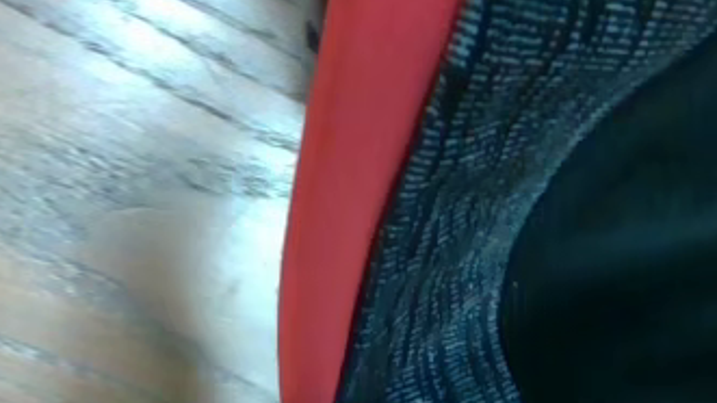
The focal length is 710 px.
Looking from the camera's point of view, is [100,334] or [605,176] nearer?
[605,176]

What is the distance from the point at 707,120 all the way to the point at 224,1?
82 mm

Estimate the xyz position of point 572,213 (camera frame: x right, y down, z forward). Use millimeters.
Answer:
(38, 2, 130)

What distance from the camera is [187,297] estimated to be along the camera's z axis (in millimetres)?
151

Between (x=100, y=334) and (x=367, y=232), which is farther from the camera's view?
(x=100, y=334)

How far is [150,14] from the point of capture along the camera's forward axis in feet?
0.372

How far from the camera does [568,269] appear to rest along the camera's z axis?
0.138 meters

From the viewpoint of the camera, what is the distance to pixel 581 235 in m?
0.132

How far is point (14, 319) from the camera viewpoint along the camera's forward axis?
15.4 cm

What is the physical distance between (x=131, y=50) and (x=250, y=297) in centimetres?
6.0

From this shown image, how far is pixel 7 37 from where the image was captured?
115 mm

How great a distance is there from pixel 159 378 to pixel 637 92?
4.77 inches

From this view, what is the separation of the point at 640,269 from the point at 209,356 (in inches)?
3.73

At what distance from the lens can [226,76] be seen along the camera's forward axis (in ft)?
0.397

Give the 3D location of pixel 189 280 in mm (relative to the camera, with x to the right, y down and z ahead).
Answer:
(-36, 17, 148)

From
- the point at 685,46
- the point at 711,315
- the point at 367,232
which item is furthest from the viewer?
the point at 711,315

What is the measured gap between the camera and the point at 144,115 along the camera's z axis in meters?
0.125

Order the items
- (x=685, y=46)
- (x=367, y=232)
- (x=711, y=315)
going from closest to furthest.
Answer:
(x=367, y=232) → (x=685, y=46) → (x=711, y=315)

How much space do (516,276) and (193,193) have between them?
6.4 centimetres

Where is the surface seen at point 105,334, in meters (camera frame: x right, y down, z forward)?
(-0.058, 0.031, 0.157)

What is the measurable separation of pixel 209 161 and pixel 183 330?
0.153 feet

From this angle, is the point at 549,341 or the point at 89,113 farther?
the point at 549,341

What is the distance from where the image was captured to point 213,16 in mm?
114
